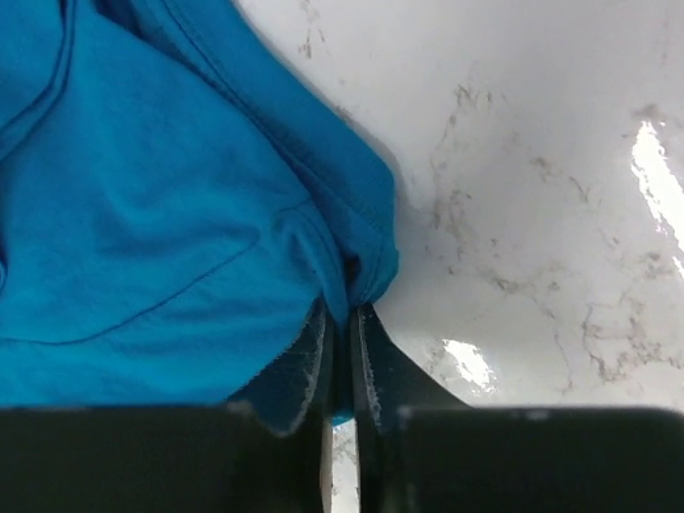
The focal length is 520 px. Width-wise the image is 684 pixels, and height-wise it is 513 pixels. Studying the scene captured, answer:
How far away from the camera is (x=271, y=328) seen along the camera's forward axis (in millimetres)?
162

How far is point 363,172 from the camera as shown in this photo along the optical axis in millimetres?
135

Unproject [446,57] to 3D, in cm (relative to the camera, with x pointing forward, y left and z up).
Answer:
(11.8, -2.5, 4.7)

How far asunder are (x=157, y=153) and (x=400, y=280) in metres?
0.080

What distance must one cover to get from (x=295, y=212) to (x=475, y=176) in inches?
1.95

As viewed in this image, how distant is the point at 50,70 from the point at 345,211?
0.100 m

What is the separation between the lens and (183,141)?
0.148m

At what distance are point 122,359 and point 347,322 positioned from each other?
0.093 meters

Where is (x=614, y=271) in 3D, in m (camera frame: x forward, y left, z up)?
(0.121, -0.065, -0.004)

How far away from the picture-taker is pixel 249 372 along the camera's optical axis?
0.172 m

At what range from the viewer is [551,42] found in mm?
109

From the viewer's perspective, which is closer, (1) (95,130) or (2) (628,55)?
(2) (628,55)

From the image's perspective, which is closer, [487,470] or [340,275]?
[487,470]

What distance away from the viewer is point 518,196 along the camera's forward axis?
12.4 cm

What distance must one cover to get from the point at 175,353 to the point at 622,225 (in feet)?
0.467

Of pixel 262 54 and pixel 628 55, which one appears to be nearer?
pixel 628 55

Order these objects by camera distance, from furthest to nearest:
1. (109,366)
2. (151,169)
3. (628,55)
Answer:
1. (109,366)
2. (151,169)
3. (628,55)

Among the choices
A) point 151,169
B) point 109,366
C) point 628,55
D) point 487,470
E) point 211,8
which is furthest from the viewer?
point 109,366

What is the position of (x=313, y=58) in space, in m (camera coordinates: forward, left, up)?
(0.131, 0.007, 0.051)

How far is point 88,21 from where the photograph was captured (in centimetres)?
14.3

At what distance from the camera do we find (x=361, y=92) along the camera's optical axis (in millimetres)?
129

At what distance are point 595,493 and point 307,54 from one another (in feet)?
0.403

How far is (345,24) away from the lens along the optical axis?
125mm
